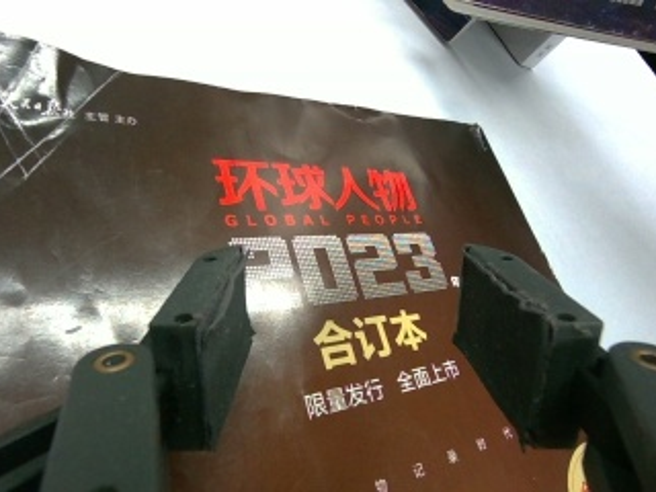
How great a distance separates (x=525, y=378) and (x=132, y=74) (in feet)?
0.435

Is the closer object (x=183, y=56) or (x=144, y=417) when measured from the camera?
(x=144, y=417)

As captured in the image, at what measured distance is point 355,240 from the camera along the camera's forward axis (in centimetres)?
15.0

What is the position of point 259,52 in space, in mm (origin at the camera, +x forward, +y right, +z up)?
(180, -28, 79)

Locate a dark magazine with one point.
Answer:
(191, 257)

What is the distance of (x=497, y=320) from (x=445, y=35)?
23.1 centimetres

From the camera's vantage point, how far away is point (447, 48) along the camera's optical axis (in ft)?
0.870

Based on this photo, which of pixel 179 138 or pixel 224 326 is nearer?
pixel 224 326

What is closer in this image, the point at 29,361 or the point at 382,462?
the point at 29,361

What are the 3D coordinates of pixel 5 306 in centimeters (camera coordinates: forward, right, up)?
(9.0, -6.7, -1.3)

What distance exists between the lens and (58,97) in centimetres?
11.6

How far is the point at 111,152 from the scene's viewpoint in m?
0.119

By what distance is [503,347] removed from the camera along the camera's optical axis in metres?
0.080

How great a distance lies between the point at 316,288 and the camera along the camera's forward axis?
134 mm

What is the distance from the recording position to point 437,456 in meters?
0.127

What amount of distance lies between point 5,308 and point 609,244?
0.271m

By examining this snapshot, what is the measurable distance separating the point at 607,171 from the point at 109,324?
310mm

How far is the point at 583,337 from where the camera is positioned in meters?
0.066
